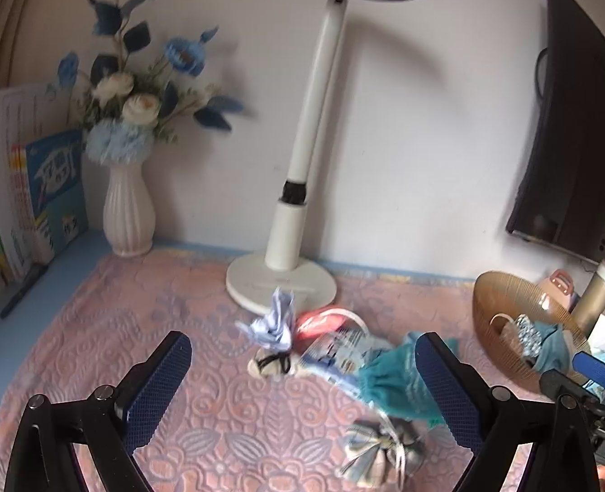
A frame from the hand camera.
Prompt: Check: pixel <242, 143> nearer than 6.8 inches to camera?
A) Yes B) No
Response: B) No

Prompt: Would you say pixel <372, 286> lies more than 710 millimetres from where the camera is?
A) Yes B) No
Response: B) No

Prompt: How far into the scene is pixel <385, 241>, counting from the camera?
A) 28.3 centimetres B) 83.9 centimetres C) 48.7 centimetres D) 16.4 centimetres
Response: C) 48.7 centimetres

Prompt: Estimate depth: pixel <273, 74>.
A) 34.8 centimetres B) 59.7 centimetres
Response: A) 34.8 centimetres

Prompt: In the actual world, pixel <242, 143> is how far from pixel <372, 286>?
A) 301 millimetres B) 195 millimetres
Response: A) 301 millimetres

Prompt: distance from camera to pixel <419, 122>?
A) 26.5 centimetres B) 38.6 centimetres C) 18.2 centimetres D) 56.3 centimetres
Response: B) 38.6 centimetres

